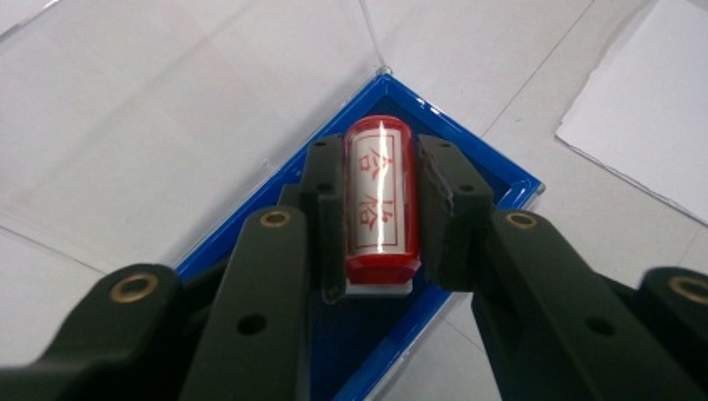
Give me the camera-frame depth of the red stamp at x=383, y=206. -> approx. 0.102 metres
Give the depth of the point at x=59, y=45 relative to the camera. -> approx. 0.201 metres
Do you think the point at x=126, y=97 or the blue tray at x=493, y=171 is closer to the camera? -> the blue tray at x=493, y=171
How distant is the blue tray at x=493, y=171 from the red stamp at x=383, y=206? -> approx. 0.066 metres
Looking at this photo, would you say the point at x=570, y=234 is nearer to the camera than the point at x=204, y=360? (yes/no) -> no
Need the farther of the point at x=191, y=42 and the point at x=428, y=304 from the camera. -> the point at x=191, y=42
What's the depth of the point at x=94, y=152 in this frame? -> approx. 0.177 metres
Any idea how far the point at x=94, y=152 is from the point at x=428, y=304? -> approx. 0.172 metres
